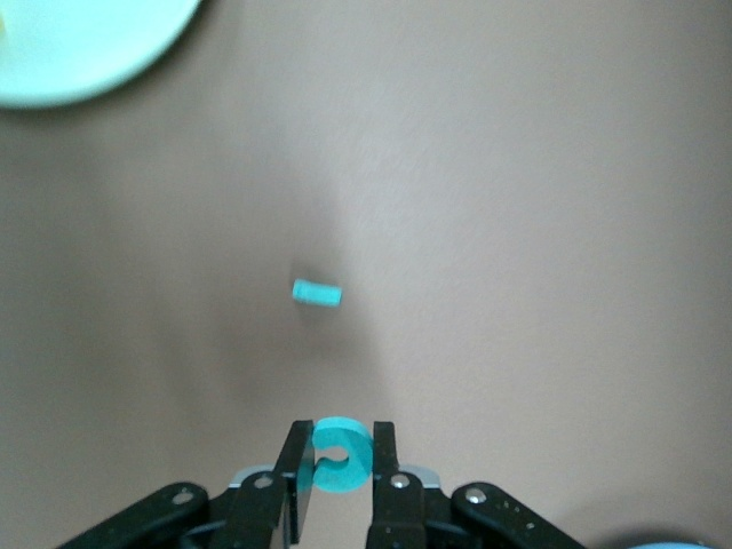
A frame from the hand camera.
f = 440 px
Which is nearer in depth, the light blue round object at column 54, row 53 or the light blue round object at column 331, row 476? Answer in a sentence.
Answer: Comparing the light blue round object at column 54, row 53 with the light blue round object at column 331, row 476, the nearer to the camera is the light blue round object at column 331, row 476.
